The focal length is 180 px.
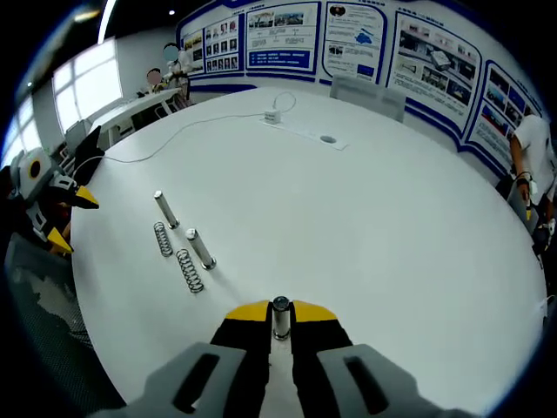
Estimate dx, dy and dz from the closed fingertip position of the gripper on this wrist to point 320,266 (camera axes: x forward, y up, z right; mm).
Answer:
(71, 5, 39)

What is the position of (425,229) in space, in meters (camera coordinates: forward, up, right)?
(0.236, -0.024, 0.237)

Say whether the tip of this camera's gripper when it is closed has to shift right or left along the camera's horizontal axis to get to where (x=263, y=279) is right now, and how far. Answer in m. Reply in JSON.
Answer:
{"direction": "left", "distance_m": 0.023}

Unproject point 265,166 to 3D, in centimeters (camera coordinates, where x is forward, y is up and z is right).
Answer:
(32.0, 8.6, -2.9)

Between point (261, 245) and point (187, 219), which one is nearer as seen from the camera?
point (261, 245)

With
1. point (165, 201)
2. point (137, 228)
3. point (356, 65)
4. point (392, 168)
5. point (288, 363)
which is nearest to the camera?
point (288, 363)

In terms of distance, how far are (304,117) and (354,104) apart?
472 millimetres

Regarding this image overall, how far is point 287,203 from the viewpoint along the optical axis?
260 mm

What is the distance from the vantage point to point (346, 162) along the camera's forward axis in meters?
0.349

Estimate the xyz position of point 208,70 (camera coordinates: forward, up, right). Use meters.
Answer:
(2.533, 2.813, -1.428)

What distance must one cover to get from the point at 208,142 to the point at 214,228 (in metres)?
0.270

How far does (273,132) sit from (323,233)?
313 mm

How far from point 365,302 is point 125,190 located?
450 millimetres

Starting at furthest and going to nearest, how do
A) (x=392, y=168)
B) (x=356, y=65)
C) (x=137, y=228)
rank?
(x=356, y=65), (x=392, y=168), (x=137, y=228)

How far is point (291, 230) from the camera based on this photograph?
229 mm

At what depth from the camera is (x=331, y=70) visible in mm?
1557

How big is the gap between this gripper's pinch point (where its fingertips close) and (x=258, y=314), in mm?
45

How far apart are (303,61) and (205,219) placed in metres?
2.362

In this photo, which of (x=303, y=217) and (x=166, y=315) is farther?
(x=303, y=217)

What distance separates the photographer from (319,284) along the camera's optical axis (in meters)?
0.181

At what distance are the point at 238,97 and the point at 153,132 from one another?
461 mm

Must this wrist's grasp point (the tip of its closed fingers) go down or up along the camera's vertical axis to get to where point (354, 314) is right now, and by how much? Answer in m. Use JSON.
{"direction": "down", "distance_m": 0.041}

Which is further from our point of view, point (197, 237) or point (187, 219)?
point (187, 219)

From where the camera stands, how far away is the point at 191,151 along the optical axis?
1.197 ft

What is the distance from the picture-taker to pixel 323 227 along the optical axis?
23.3 centimetres

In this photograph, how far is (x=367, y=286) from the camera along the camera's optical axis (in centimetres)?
17.9

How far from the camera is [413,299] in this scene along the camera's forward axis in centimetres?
16.2
